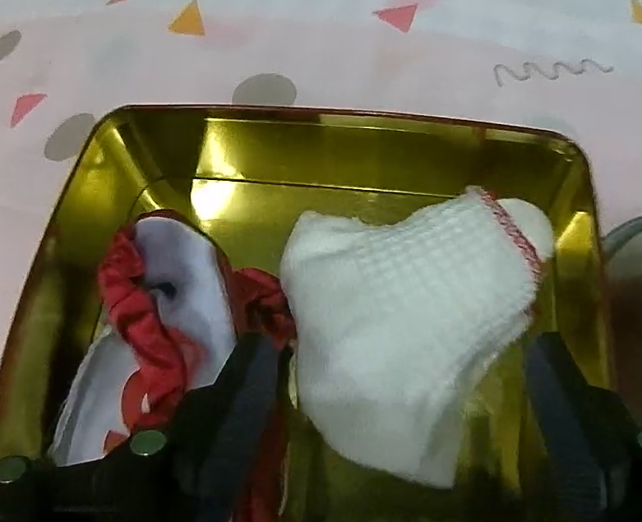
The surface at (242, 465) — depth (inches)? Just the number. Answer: 3.6
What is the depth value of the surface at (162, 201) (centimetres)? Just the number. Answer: 20.4
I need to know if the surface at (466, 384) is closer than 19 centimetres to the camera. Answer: Yep
